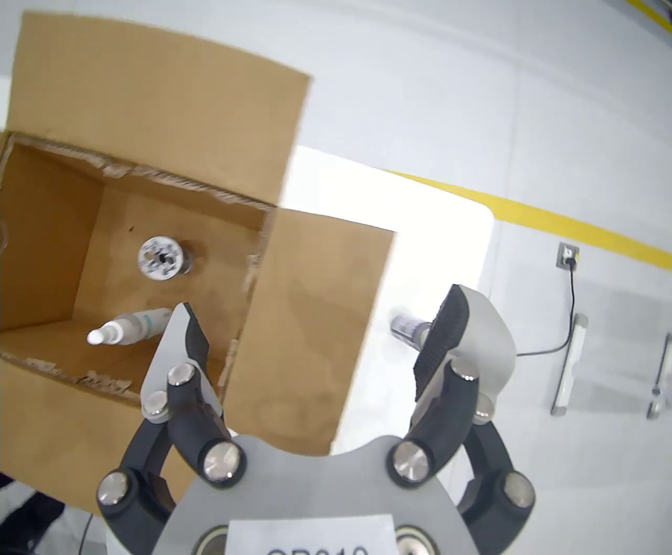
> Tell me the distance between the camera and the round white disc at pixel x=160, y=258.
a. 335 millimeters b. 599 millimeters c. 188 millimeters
a. 335 millimeters
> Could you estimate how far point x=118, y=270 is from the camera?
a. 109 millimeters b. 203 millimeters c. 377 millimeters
c. 377 millimeters
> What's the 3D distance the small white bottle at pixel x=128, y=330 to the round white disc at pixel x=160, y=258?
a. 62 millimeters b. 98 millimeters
b. 98 millimeters
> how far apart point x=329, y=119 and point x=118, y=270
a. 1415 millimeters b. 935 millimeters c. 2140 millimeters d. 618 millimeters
b. 935 millimeters
